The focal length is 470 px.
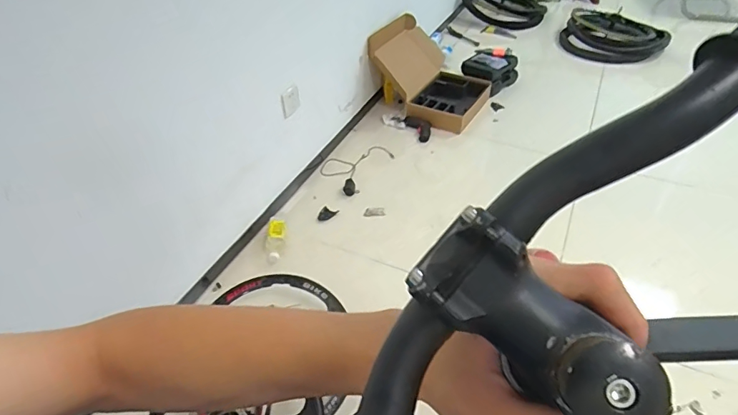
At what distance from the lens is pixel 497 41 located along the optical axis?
8.645 ft

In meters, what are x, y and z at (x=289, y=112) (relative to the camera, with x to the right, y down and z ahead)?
(-0.268, -0.319, 1.569)

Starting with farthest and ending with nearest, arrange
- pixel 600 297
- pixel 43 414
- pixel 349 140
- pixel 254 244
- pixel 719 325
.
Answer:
pixel 349 140
pixel 254 244
pixel 719 325
pixel 43 414
pixel 600 297

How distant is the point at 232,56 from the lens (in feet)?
4.505

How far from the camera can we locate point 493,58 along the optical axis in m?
2.293

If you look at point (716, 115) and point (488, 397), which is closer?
point (716, 115)

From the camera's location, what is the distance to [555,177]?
185mm

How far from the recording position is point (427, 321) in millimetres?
185

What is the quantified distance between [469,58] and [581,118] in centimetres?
60.5

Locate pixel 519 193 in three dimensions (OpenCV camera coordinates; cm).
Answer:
(6.0, -0.5, 18.8)

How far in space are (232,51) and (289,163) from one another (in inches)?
19.80

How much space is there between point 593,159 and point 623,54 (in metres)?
2.749

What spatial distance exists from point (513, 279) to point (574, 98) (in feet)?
7.358

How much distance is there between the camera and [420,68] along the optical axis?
2.185 m

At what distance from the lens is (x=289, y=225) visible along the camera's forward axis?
162.4cm

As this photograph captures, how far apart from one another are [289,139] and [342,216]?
1.135ft

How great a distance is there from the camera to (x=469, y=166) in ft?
5.379

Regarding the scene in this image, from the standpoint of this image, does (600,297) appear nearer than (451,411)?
Yes

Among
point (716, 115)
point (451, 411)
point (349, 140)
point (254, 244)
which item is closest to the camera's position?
point (716, 115)

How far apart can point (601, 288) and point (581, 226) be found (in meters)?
2.205

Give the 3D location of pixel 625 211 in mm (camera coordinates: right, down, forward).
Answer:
(1171, 19, 2138)

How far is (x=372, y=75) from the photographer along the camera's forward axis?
2057mm

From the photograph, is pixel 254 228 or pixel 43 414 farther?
pixel 254 228
